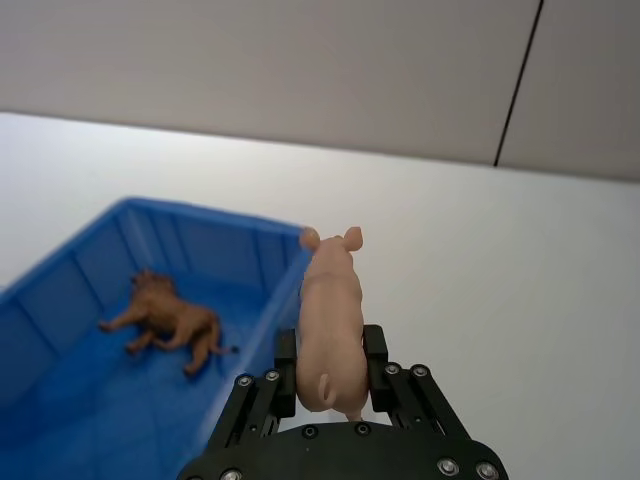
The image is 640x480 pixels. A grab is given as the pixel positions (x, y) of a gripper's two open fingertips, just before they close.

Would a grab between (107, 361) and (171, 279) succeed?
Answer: Yes

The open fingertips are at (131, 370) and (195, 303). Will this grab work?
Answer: Yes

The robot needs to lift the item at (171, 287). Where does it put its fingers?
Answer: [[143, 374], [199, 295]]

